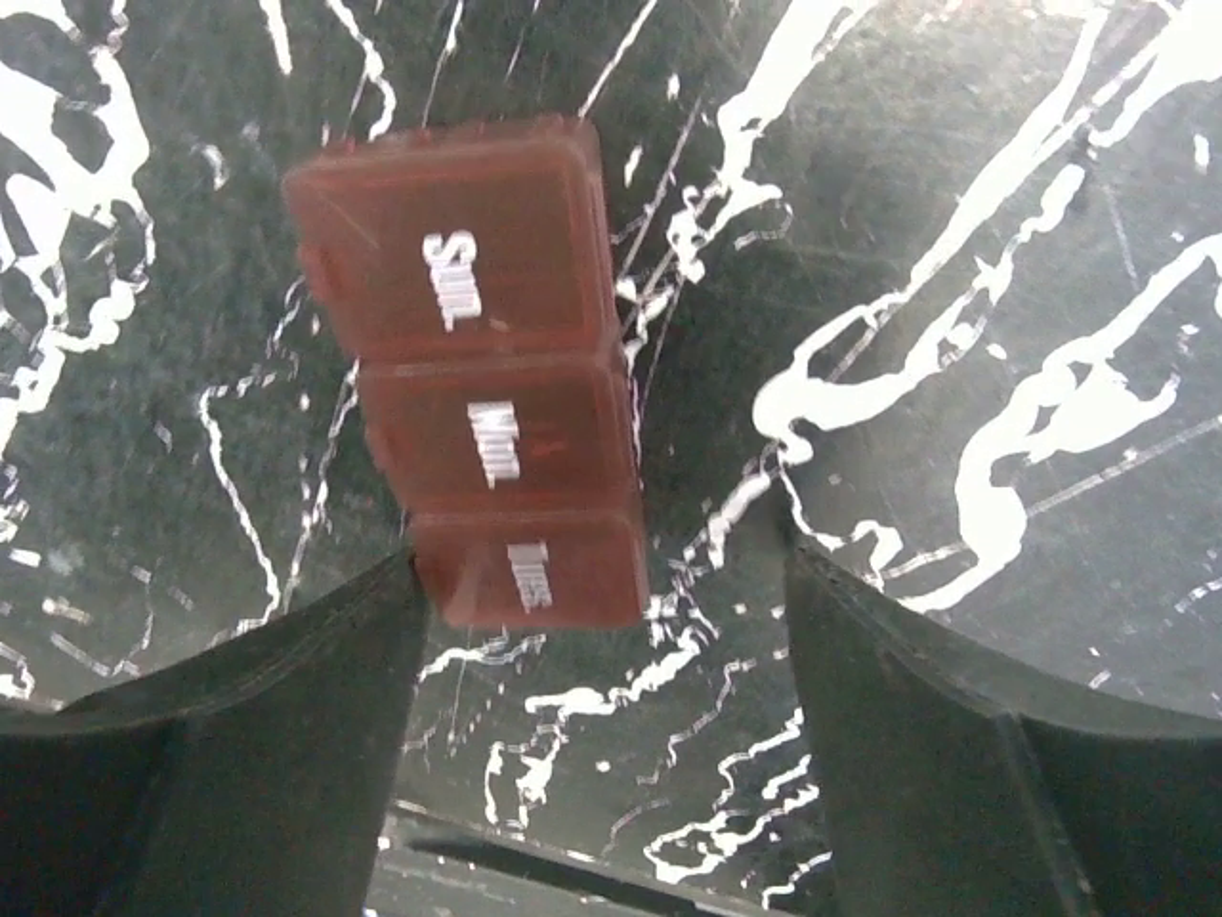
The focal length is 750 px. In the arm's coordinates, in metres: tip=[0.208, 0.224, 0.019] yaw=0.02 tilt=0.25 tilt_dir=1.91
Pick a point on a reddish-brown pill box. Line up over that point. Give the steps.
Reddish-brown pill box: at (455, 243)
Spot straight below the gripper: (604, 565)
Offset right in the picture ≈ -0.017 m
Offset up in the picture ≈ 0.071 m
Picture right, in the arm's axes = (cos(yaw), sin(yaw)) = (cos(0.02), sin(0.02)) = (1.000, 0.020)
Picture up, in the arm's axes = (-sin(yaw), cos(yaw)) = (-0.020, 1.000)
Move = offset right · picture right + offset up · picture up = -0.017 · (1.000, 0.020) + 0.071 · (-0.020, 1.000) = (-0.018, 0.071) m
New position = tip + move = (0.208, 0.224) + (-0.018, 0.071) = (0.190, 0.295) m
Length of the move = √((-0.018)² + 0.071²) = 0.073 m
Lined up before the move (within 0.02 m)? 0.073 ≥ 0.02, so no
